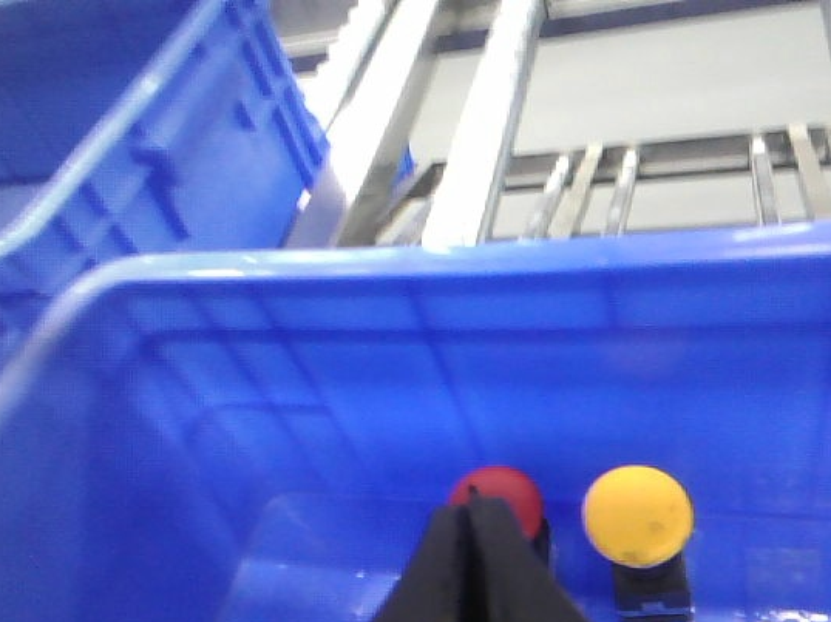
What's the yellow button at (x=637, y=508)'s width? Round it.

4 cm wide.

how far apart the yellow button at (x=637, y=508) and the blue crate at (x=215, y=454)
Round it.

About 21 cm, straight-line.

